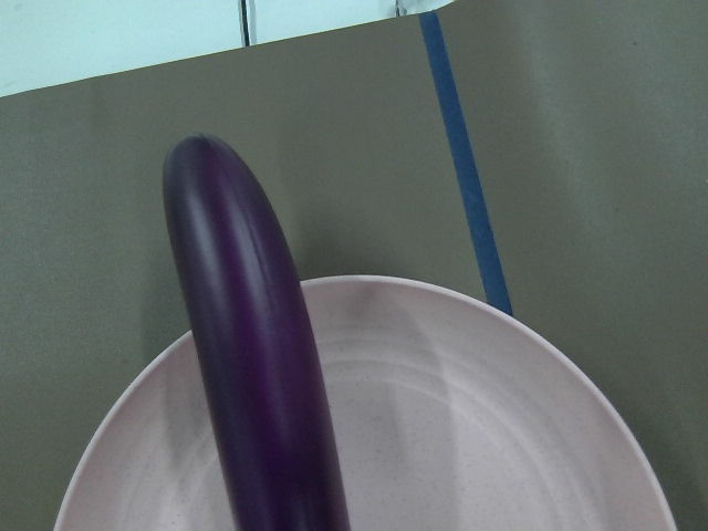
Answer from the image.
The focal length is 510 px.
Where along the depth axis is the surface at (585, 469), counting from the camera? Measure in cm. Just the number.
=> 19.7
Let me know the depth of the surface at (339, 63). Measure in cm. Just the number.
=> 28.2
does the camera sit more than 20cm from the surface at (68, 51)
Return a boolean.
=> true
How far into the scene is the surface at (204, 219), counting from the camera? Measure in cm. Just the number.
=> 16.2
